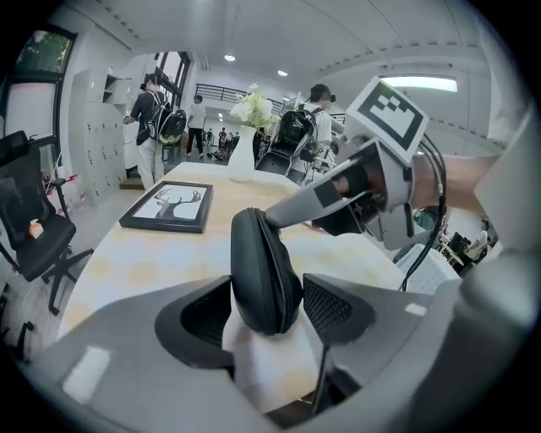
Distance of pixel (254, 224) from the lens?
12.2 centimetres or so.
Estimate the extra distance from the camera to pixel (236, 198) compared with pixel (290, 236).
Pixel (236, 198) sits 9.3 centimetres further back.
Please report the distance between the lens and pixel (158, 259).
Maybe 13.5 centimetres.
